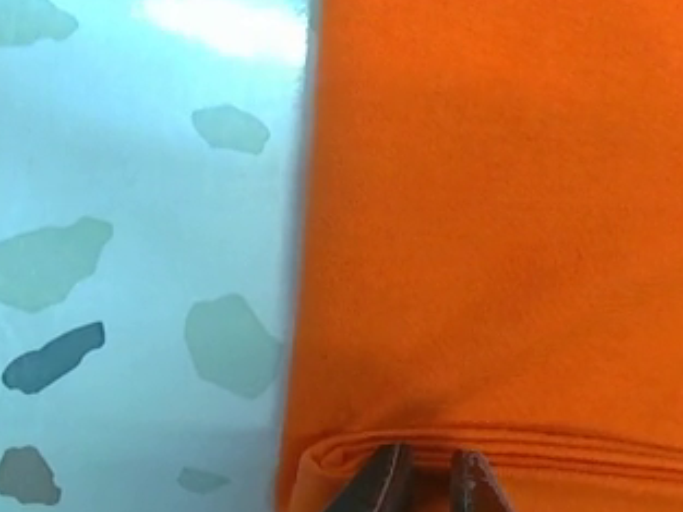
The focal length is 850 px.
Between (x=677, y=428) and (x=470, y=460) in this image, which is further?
(x=677, y=428)

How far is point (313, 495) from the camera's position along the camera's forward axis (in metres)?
0.146

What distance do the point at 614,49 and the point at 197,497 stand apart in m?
0.107

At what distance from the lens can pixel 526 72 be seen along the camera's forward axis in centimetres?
14.6

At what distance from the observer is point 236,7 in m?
0.136

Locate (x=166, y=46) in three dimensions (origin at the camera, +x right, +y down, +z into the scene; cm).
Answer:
(-2.5, -3.1, 13.5)

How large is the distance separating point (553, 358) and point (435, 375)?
0.074 ft

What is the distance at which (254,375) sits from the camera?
0.146 m

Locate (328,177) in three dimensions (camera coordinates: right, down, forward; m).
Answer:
(-0.002, -0.013, 0.142)

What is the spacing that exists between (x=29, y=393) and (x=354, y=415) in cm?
5.1

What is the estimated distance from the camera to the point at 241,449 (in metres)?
0.147

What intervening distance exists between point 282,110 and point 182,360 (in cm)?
4.4

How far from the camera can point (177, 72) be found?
13.6 cm

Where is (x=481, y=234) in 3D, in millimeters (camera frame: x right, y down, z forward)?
(24, -4, 147)

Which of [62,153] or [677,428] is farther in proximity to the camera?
[677,428]

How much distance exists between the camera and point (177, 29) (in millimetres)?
135

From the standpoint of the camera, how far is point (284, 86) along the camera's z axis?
140 mm

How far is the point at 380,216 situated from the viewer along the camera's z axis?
0.144m

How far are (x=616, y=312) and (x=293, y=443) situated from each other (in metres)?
0.063

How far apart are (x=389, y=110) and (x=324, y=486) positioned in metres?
0.064
